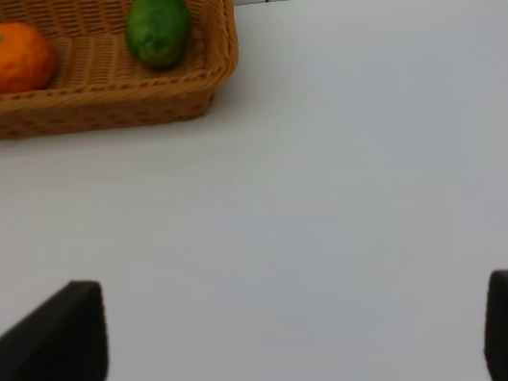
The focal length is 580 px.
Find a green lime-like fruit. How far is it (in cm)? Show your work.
Position in the image: (159, 14)
Opposite edges: (128, 19), (187, 38)
Apparent size = √((187 − 128)² + (38 − 19)²) = 62 px
Real size ≈ 5.2 cm
Depth = focal length × real size / apparent size = 580 × 5.2 / 62 = 48.6 cm
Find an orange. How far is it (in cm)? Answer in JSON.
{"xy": [12, 60], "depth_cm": 47.9}
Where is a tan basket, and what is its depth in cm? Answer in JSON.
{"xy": [99, 88], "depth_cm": 44.8}
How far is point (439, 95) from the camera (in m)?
0.50
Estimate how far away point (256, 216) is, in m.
0.43
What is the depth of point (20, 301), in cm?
39.6
